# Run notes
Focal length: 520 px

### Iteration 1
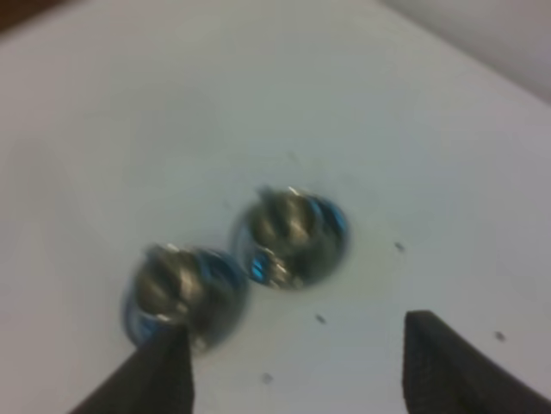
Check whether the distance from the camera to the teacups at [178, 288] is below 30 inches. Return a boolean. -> True
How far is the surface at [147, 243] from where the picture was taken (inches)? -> 18.0
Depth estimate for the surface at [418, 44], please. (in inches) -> 21.2
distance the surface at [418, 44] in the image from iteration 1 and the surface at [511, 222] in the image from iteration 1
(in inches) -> 8.6

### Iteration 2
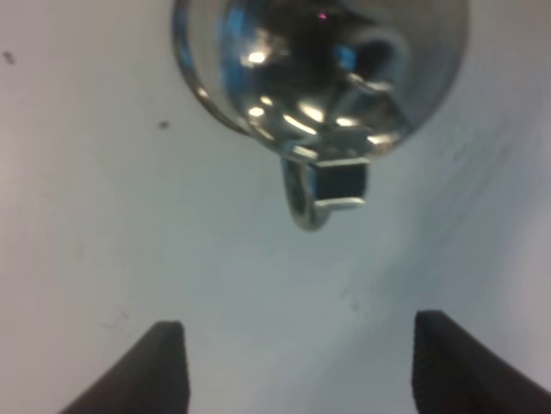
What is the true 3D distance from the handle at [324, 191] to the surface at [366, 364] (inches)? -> 6.9
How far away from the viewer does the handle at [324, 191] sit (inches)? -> 6.5
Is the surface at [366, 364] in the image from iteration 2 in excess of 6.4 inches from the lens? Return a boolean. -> True
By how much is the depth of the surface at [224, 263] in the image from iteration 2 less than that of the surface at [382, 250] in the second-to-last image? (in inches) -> 6.1
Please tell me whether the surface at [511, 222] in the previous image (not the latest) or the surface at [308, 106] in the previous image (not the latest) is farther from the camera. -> surface at [308, 106] in the previous image (not the latest)
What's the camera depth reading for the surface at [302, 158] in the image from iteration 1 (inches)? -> 18.9
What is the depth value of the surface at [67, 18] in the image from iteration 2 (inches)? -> 8.4
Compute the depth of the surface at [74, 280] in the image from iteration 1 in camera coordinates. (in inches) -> 17.5
